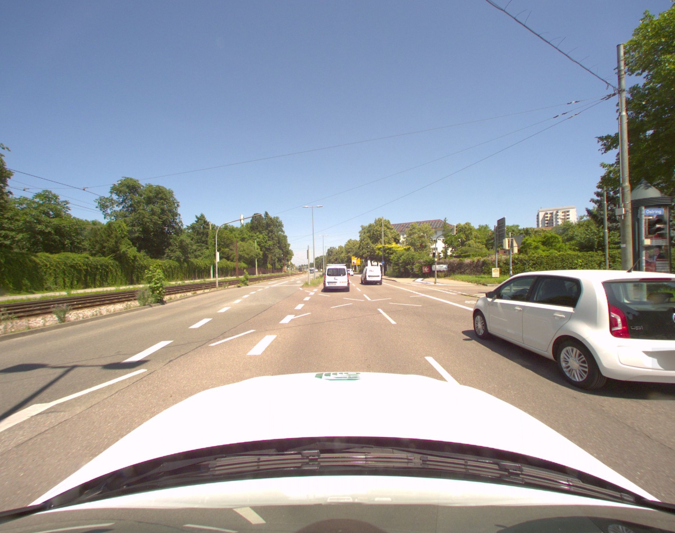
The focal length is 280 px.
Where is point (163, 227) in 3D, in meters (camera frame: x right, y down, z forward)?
(-26.21, -5.76, 41.61)

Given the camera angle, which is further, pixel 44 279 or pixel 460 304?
pixel 44 279

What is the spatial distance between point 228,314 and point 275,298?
518 centimetres

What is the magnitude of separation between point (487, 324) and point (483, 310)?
0.91 ft

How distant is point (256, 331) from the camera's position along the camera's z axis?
6975mm

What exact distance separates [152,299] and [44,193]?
22146 mm

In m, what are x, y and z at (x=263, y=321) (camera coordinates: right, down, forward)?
(-2.15, 1.58, 8.12)

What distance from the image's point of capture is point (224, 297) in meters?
16.5

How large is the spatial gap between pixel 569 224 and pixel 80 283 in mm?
60043

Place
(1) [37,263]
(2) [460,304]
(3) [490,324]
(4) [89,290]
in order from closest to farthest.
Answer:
1. (3) [490,324]
2. (2) [460,304]
3. (1) [37,263]
4. (4) [89,290]

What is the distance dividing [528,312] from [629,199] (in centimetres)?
1252

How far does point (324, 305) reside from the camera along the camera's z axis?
459 inches

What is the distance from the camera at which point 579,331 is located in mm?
3484

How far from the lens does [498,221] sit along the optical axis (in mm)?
27028

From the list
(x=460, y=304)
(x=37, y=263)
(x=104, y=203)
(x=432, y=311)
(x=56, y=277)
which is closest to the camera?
(x=432, y=311)

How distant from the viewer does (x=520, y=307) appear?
4.63 metres

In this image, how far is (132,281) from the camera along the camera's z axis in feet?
99.9

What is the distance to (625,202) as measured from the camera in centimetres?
1200

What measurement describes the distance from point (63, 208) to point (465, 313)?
116 feet

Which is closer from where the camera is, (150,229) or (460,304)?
(460,304)

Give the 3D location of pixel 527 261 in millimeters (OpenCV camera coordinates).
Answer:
(19406, -492, 28847)

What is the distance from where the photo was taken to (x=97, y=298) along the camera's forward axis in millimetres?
17011
